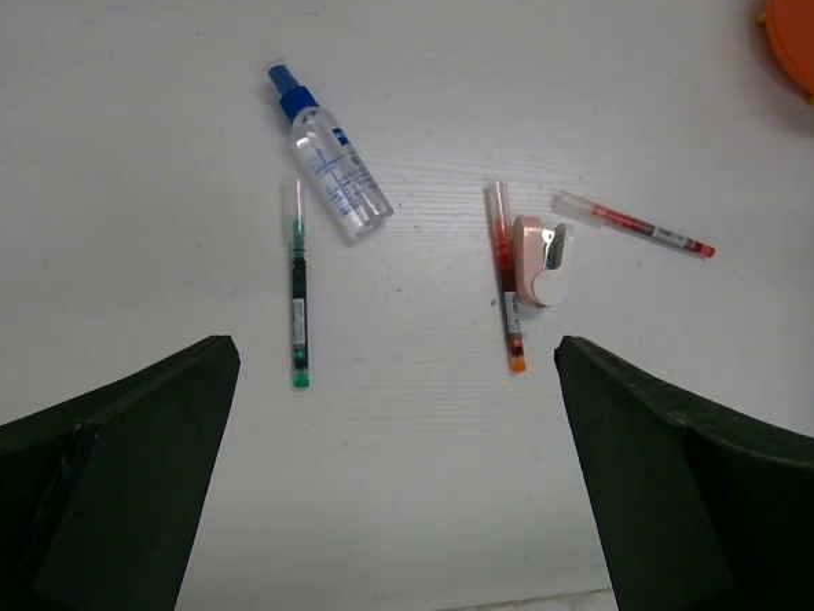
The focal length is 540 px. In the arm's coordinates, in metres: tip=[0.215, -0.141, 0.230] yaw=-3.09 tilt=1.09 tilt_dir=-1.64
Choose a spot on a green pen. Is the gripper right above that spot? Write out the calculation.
Green pen: at (296, 194)
Spot straight below the gripper: (338, 373)
Error right in the image ≈ -0.032 m
Error up in the image ≈ 0.121 m
Image right, in the arm's axes = (cos(yaw), sin(yaw)) = (cos(-3.09), sin(-3.09)) = (-0.999, -0.052)
Image up, in the arm's axes = (-sin(yaw), cos(yaw)) = (0.052, -0.999)
Move = error right × image right + error up × image up = -0.032 × (-0.999, -0.052) + 0.121 × (0.052, -0.999) = (0.038, -0.119) m
Target = tip + move = (0.215, -0.141) + (0.038, -0.119) = (0.253, -0.260) m
Distance to move = √(0.038² + (-0.119)²) = 0.125 m
Lined up (within 0.02 m)? 0.125 ≥ 0.02, so no
